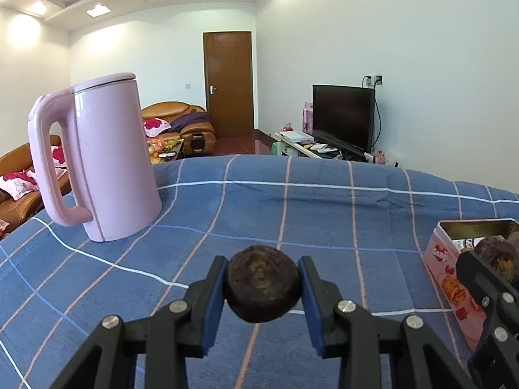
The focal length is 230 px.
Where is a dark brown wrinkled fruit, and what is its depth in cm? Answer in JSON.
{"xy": [262, 288], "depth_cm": 9.7}
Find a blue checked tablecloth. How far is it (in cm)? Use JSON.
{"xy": [307, 210], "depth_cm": 29.5}
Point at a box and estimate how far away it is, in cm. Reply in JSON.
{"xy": [445, 267], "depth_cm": 17.7}
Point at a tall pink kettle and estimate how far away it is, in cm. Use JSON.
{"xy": [99, 165], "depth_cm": 22.9}
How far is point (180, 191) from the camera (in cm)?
35.7
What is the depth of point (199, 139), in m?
3.046
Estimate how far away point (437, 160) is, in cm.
101.7
